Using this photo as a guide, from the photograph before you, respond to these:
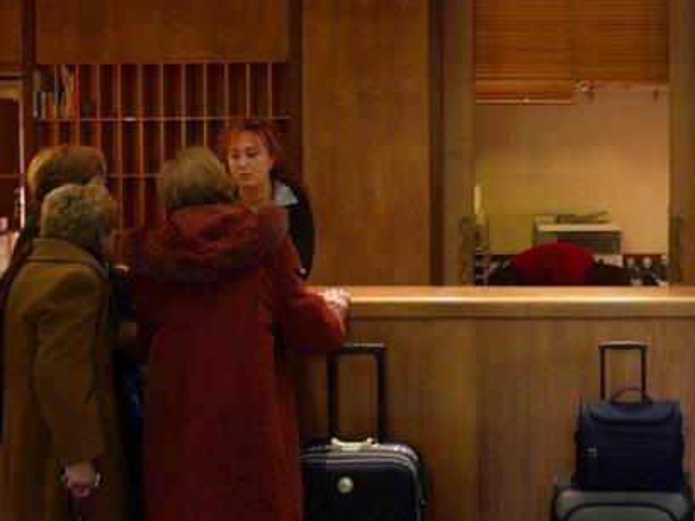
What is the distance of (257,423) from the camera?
352 centimetres

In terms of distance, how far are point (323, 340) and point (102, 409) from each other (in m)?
0.61

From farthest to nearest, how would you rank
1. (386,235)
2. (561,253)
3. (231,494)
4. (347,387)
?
(386,235) > (561,253) > (347,387) > (231,494)

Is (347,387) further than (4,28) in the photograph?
No

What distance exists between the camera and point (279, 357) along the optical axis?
12.1ft

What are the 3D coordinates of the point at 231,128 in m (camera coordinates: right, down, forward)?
(-0.40, -0.48, 4.79)

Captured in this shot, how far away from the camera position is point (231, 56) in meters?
6.60

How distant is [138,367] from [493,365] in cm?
106

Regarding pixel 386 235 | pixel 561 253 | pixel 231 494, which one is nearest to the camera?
pixel 231 494

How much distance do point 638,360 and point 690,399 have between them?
205 millimetres

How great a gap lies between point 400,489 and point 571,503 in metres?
0.51

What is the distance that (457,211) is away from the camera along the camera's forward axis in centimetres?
643

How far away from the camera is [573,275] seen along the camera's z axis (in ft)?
17.5

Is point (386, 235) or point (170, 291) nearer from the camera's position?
point (170, 291)

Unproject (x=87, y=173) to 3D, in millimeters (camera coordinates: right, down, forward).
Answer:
(-709, -242, 3786)

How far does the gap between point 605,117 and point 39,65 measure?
3611mm

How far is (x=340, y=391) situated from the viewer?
13.6 ft

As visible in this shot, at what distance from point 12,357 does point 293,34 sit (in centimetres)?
324

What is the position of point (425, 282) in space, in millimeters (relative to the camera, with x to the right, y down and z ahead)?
(387, 108, 6372)

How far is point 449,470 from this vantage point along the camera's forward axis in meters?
4.09

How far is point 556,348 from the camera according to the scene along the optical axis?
401 centimetres

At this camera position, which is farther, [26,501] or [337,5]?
[337,5]

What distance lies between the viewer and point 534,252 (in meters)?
5.49
